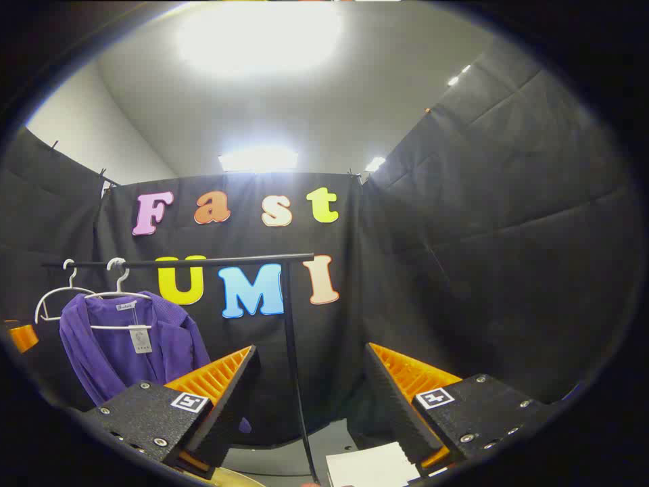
1. Seen from the camera, which is farther off, pixel (238, 220) or pixel (182, 150)?
pixel (182, 150)
2. farther from camera: pixel (310, 216) or pixel (293, 132)?
pixel (293, 132)
3. i need the depth for pixel (193, 150)
Give it in feet. Roughly is fine.
8
4. how far pixel (493, 225) from pixel (316, 182)
Give it in feet. Roughly is fine.
4
5. Depth to pixel (316, 182), please. Give it in feet. Roughly is fine.
5
6. Next, the distance between pixel (182, 150) and pixel (293, 132). Give it in feet. Roughly is fine.
5
